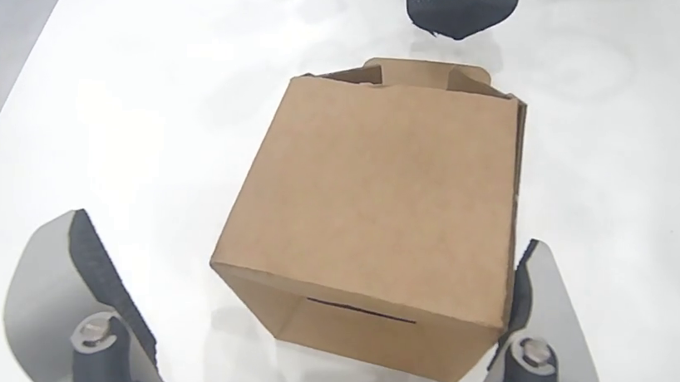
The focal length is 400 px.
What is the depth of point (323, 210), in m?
0.12
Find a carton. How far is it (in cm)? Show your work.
Position in the image: (368, 236)
Edge pixels: (250, 169), (514, 239)
Span in pixels = √((514 - 250)² + (239 - 169)²) = 273 px
Real span ≈ 8.1 cm
Distance from the camera = focal length × real span / span in pixels = 400 × 8.1 / 273 = 11.9 cm
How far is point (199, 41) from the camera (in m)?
0.31
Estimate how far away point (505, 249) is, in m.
0.11
